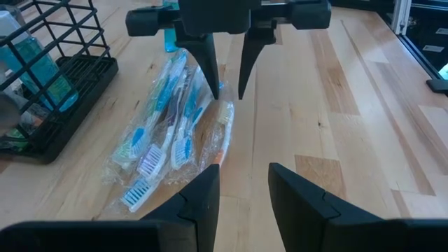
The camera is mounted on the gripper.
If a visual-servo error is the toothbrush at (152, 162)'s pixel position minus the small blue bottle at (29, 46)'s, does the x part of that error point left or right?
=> Right.
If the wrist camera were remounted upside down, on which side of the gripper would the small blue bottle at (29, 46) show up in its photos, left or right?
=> Right.
